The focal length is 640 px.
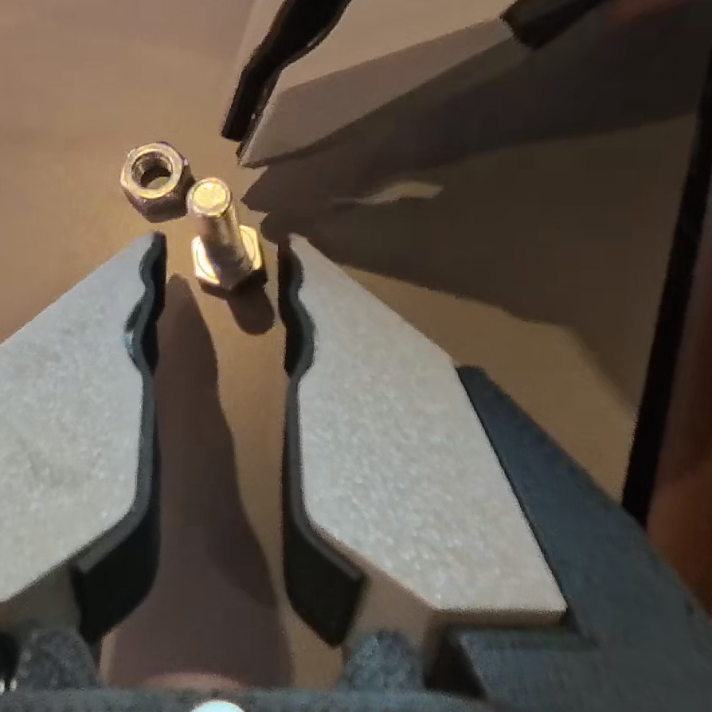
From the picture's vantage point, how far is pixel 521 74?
179 mm

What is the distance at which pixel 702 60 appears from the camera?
0.18m

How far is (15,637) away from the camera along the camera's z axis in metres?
0.06

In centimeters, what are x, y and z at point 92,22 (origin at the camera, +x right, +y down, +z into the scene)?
(-7.9, -10.0, 17.1)

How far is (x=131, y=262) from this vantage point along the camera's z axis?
11.0 cm

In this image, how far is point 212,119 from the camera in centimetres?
16.8

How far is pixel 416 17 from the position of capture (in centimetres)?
10.9

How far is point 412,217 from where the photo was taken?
167 millimetres

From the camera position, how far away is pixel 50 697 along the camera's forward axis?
5.1 centimetres

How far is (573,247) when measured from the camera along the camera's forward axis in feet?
0.56
